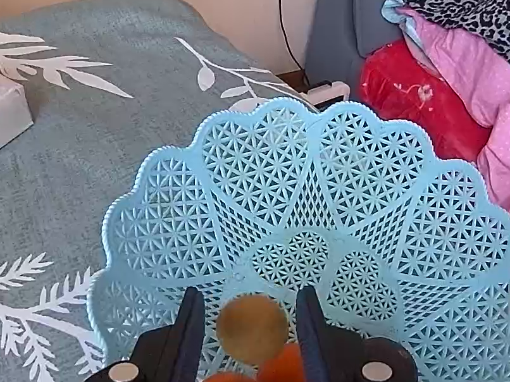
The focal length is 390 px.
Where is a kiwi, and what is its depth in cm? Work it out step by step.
Location: (252, 329)
Edges: (226, 302), (277, 353)
Apparent size = √((277 - 226)² + (353 - 302)²) = 72 px
Real size ≈ 3.3 cm
Distance from the camera = focal length × real size / apparent size = 390 × 3.3 / 72 = 17.9 cm
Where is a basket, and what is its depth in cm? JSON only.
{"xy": [381, 187], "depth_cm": 23.5}
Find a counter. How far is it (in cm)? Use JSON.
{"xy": [52, 225], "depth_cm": 23.0}
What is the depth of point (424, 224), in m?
0.221
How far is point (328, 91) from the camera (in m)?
1.304
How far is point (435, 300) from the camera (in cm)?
20.3
